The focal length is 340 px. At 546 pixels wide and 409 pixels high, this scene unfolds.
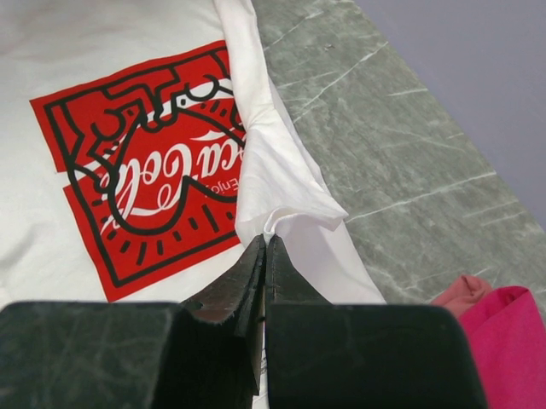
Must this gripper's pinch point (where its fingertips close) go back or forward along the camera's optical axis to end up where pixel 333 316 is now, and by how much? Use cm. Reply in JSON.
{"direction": "back", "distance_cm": 11.6}

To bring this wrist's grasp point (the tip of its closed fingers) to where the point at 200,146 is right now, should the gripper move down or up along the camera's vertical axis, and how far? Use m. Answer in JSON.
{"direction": "up", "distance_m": 0.084}

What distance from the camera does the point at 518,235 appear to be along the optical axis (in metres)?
0.432

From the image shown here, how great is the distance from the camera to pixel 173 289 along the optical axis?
0.345 meters

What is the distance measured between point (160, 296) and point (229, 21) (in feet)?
1.140

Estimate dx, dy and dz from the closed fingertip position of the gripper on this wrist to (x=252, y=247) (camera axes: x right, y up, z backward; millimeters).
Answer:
(-5, 2, 22)

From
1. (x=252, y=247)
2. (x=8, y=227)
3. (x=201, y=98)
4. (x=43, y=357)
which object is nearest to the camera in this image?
(x=43, y=357)

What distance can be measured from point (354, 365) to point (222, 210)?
35.6cm

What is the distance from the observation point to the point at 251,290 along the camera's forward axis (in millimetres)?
87

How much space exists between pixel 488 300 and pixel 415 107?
26.7cm

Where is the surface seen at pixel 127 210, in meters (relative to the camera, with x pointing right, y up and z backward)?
(-0.163, -0.009, -0.357)

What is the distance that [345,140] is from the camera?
433 millimetres

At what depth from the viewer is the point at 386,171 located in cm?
42.8

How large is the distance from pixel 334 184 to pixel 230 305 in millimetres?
349

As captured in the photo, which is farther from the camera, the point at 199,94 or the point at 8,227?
the point at 199,94

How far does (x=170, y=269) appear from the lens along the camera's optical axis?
349mm

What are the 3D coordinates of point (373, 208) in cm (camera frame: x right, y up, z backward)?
(11.4, -0.7, -41.1)

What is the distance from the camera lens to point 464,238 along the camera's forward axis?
0.418 meters

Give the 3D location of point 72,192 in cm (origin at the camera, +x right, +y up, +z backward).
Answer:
(-22.2, 1.0, -35.5)

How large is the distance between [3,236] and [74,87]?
0.185 meters

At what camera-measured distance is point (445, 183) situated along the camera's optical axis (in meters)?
0.438

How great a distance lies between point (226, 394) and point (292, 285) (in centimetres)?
3.5

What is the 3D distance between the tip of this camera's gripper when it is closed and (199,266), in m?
0.227

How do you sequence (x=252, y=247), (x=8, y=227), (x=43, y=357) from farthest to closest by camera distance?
(x=8, y=227) → (x=252, y=247) → (x=43, y=357)

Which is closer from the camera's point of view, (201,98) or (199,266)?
(199,266)

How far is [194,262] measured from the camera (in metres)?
0.356

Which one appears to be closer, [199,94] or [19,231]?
[19,231]
